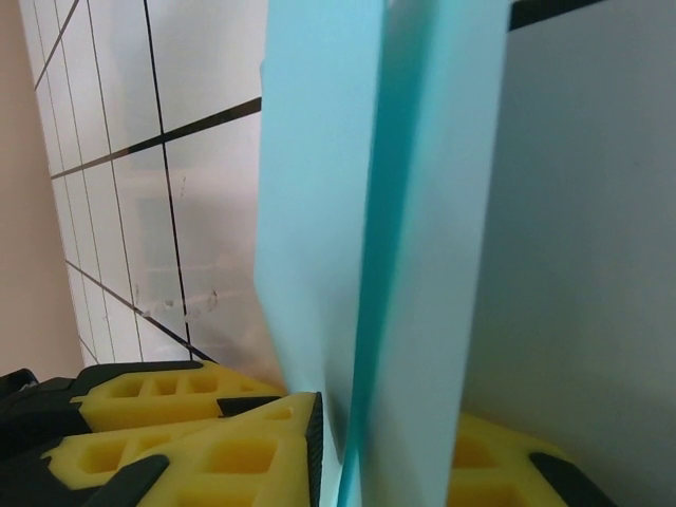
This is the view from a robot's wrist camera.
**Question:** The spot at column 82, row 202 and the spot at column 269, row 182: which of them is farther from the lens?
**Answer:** spot at column 82, row 202

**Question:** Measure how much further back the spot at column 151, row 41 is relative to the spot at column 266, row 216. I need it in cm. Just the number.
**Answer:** 5.9

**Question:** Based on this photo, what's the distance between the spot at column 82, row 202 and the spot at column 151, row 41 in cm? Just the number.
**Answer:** 23.6

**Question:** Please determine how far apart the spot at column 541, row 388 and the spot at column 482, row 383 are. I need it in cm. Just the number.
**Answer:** 1.2

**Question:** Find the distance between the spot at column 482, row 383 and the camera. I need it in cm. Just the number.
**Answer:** 8.0

